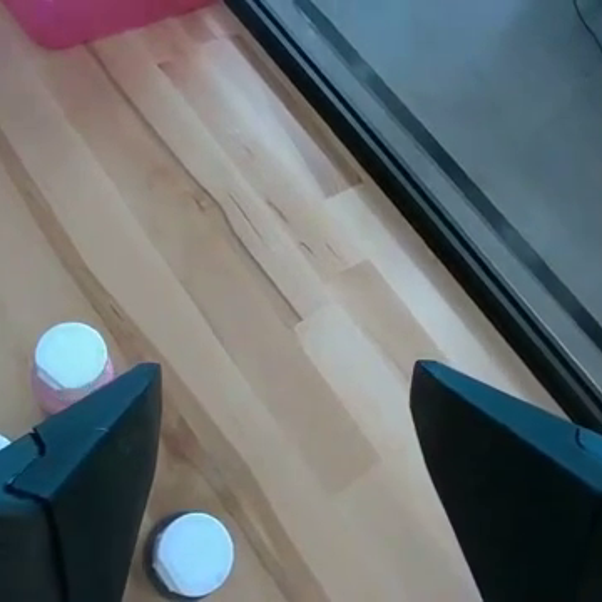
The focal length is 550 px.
hey, in this photo is the pink tray @ (62, 24) on the left or right side of the white cap @ (193, 545)?
left
hey, quick one: if someone slid the pink tray @ (62, 24) over to the white cap @ (193, 545), would it be getting closer to the camera or farther from it?
closer
In the image, should the pink tray @ (62, 24) move up or down to reach the white cap @ (193, 545)?
down
